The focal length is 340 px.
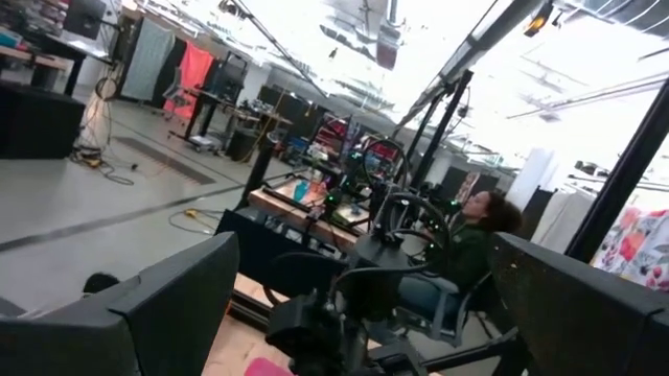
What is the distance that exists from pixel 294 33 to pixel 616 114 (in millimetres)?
4216

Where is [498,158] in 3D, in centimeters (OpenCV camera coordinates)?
(230.3, -46.5, 481.1)

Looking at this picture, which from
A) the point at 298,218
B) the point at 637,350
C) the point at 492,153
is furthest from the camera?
the point at 492,153

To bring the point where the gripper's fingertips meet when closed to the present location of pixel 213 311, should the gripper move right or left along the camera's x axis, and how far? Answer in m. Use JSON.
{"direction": "left", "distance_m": 0.043}

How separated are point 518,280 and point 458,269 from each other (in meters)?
2.169

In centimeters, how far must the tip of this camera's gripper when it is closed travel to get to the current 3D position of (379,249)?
27.2

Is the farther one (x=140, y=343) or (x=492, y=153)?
(x=492, y=153)

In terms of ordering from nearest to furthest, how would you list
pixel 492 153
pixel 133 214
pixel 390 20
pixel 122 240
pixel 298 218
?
pixel 298 218 < pixel 122 240 < pixel 133 214 < pixel 390 20 < pixel 492 153

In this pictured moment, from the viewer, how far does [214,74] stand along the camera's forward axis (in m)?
5.180

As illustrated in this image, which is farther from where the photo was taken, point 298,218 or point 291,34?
point 291,34

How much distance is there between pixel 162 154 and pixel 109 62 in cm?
126.5

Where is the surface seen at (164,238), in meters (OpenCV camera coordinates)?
(-1.357, 0.378, 2.657)

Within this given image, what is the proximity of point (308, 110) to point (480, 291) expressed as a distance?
12.379 feet

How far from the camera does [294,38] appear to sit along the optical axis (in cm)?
500.1

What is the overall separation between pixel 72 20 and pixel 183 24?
2.001m

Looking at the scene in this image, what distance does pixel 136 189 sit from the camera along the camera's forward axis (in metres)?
3.260

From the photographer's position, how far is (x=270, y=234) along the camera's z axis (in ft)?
5.791

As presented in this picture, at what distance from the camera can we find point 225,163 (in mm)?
5463

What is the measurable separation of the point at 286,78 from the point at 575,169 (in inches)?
161.07

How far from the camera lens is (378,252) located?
367 mm

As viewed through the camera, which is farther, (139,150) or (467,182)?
(467,182)

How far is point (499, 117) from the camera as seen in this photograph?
4765 mm

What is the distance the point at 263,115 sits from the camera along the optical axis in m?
5.255

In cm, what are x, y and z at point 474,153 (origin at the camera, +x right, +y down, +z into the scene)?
(198.6, -54.7, 488.3)

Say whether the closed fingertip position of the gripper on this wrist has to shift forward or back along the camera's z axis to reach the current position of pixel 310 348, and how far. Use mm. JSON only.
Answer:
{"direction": "forward", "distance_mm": 195}

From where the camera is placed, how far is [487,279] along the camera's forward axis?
6.976 ft

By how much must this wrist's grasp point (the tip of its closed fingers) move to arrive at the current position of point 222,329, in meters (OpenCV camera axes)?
(-0.245, 0.266, 0.581)
